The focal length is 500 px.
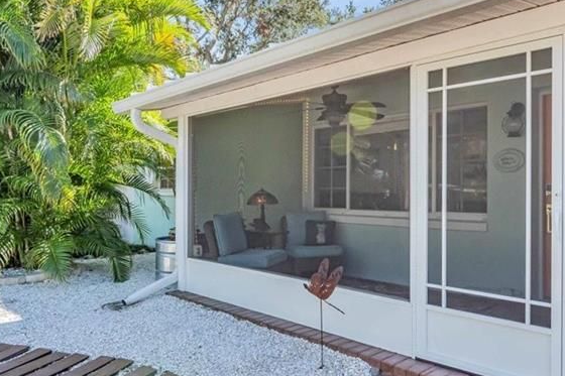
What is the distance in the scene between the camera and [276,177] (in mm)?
5907

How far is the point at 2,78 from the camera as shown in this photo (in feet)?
24.0

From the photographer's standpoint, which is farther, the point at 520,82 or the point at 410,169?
the point at 410,169

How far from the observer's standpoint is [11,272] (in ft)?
25.7

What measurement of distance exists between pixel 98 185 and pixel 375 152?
5.23 meters

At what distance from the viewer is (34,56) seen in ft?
21.9

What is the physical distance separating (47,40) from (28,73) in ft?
2.33

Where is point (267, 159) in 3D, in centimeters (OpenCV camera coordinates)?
(-17, -33, 594)

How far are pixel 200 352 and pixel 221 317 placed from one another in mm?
1048

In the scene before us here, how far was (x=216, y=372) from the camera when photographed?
4.20 metres

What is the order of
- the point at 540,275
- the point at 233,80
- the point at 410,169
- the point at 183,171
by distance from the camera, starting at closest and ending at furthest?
the point at 540,275, the point at 410,169, the point at 233,80, the point at 183,171

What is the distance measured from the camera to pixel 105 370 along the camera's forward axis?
4.34 m

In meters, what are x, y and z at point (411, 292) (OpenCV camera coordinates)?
(1.06, 0.87, 4.05)

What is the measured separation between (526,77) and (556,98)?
0.91 ft

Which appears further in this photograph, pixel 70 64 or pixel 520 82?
pixel 70 64

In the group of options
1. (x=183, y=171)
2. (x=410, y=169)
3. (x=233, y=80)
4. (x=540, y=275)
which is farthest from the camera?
(x=183, y=171)

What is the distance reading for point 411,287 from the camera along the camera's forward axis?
406 cm

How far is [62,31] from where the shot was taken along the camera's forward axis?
283 inches

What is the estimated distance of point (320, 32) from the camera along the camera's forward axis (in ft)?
13.2

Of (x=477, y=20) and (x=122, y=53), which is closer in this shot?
(x=477, y=20)

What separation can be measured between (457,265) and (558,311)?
0.77 m

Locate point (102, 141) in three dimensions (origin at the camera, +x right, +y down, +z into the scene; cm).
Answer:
(-291, -74, 820)

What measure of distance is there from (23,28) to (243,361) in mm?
5288
